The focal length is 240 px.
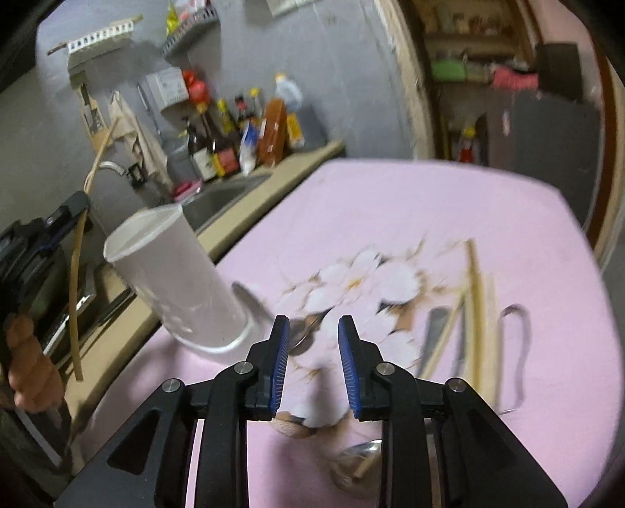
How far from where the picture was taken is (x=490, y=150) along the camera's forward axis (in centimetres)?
96.0

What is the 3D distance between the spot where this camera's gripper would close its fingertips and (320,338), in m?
0.06

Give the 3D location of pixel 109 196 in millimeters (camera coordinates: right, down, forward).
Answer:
(-659, -211, 561)

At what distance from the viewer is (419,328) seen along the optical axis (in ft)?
0.55

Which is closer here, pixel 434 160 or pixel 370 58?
pixel 370 58

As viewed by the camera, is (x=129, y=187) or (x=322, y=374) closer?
(x=322, y=374)

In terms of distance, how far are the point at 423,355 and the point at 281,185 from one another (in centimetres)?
43.4

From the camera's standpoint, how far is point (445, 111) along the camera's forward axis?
1311mm

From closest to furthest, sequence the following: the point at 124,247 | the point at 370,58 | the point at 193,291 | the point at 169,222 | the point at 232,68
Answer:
the point at 169,222 → the point at 193,291 → the point at 124,247 → the point at 370,58 → the point at 232,68

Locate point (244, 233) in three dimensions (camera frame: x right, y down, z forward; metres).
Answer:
(-0.115, -0.048, 0.408)

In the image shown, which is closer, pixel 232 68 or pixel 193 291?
pixel 193 291

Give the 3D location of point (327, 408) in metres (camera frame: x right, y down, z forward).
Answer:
(0.012, 0.097, 0.138)

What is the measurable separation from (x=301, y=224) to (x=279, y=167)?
354mm

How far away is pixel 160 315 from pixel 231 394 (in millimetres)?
150

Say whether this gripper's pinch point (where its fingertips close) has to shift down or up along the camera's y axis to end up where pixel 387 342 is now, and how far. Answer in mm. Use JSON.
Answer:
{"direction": "down", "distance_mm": 24}

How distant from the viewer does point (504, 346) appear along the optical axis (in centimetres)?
12.2

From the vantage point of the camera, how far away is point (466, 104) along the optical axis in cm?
117.9

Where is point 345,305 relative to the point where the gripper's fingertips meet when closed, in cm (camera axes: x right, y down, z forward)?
(3.0, 0.2, 7.3)

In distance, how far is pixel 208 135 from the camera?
0.63 m

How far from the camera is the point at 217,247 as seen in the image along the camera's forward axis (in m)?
0.37

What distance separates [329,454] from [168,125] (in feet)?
3.26

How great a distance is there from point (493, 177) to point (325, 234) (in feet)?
0.94

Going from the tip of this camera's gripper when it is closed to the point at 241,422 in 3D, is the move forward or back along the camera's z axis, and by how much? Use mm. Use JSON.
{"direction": "back", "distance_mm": 74}

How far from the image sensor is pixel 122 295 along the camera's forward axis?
1.027 feet

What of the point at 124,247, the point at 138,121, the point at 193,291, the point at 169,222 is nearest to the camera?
the point at 169,222

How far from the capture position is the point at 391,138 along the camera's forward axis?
57.7 centimetres

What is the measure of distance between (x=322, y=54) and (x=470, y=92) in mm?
1418
